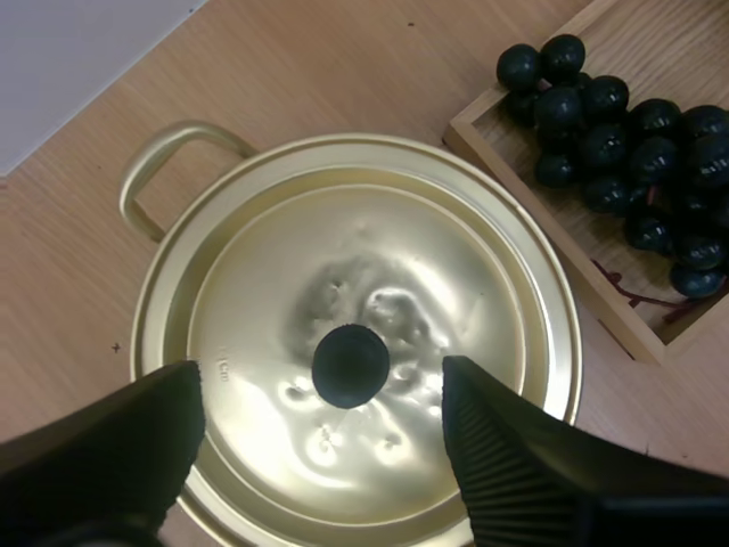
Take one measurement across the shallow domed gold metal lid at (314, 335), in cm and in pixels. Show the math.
Real span ≈ 17.1 cm
Opposite edges: (133, 335), (579, 335)
Span in pixels = 579 − 133 = 446 px
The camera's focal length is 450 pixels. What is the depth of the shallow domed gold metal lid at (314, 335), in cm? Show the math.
Depth = focal length × real span ÷ span in pixels = 450 × 17.1 ÷ 446 = 17.3 cm
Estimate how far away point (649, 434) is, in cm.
23.7
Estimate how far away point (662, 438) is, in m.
0.237
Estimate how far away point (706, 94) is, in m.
0.234
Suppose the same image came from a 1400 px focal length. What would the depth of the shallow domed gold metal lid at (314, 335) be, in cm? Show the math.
Depth = focal length × real span ÷ span in pixels = 1400 × 17.1 ÷ 446 = 53.7 cm
